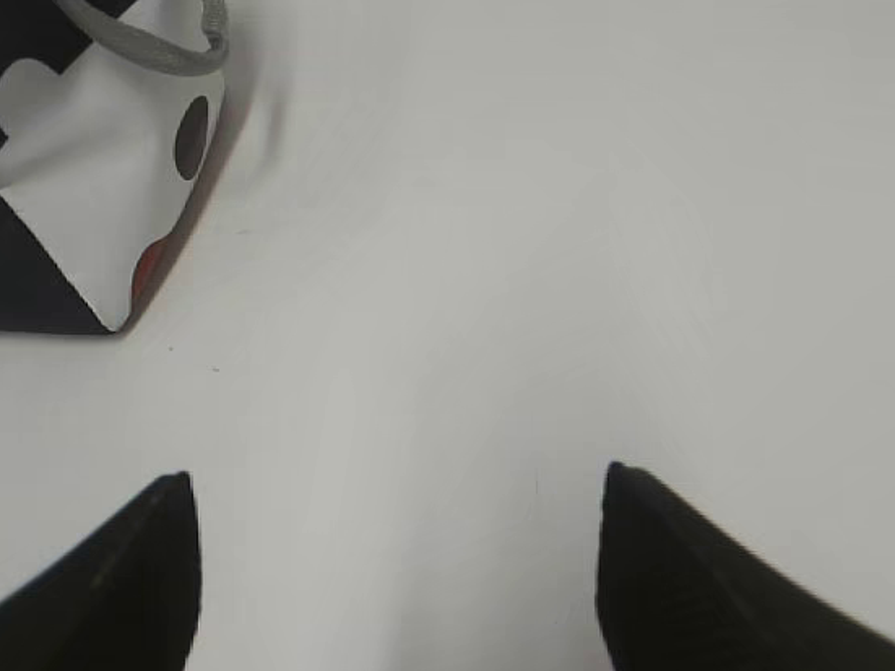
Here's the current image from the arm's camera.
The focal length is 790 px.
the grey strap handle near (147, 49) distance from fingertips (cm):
33.9
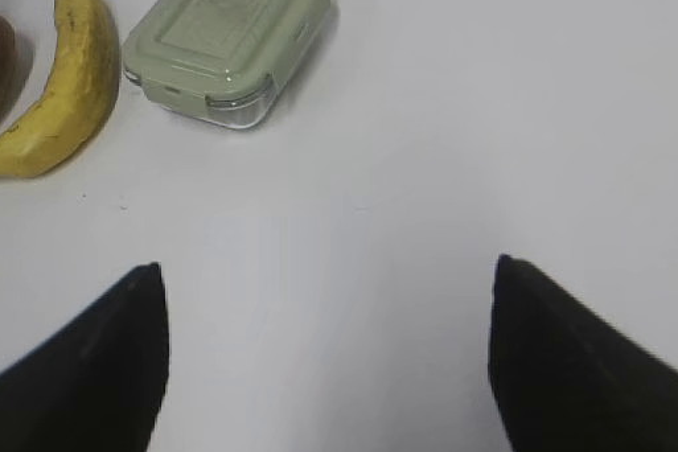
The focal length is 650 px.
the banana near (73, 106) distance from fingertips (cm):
34.7
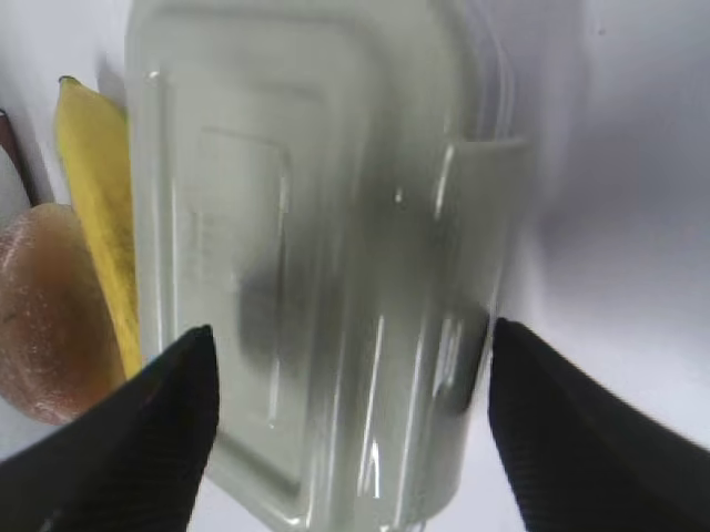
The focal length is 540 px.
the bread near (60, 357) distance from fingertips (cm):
18.2
